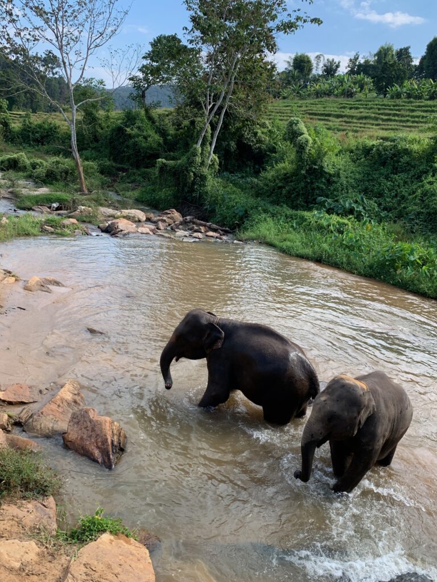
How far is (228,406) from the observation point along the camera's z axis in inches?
236

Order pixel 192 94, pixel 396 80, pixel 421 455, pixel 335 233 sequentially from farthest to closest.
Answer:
1. pixel 396 80
2. pixel 192 94
3. pixel 335 233
4. pixel 421 455

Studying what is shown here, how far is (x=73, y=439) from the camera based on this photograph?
4.59 metres

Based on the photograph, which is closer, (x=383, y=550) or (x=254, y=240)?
(x=383, y=550)

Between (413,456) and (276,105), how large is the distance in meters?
49.0

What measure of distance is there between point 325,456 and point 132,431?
2254mm

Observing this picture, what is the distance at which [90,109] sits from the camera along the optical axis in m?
40.0

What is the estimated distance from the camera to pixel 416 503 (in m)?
4.40

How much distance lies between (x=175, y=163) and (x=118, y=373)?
22.3m

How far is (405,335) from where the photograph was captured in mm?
9523

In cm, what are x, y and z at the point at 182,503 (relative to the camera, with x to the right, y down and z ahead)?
(-34, 201, 411)

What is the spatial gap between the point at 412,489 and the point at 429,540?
0.69 m

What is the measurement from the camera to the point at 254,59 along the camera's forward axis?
83.7 feet

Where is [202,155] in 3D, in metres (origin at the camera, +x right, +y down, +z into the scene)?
(-1.00, -8.66, 27.81)

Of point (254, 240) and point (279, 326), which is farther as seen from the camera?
point (254, 240)

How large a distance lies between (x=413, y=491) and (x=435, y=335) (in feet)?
19.2

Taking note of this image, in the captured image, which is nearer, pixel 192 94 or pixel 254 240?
pixel 254 240

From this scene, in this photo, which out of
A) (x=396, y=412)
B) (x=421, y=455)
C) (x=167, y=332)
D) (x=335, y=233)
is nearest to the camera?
(x=396, y=412)

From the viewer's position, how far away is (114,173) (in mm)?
35281

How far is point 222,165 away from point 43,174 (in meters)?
12.6

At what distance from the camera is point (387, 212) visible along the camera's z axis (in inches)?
859

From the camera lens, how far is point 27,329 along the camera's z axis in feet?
25.5

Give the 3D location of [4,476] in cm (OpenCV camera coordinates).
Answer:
(-180, 156, 367)
